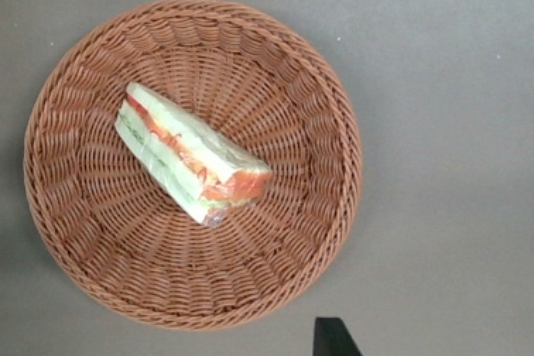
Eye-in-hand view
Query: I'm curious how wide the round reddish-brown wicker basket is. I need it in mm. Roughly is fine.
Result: 294 millimetres.
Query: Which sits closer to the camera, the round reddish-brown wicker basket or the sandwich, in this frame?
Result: The sandwich.
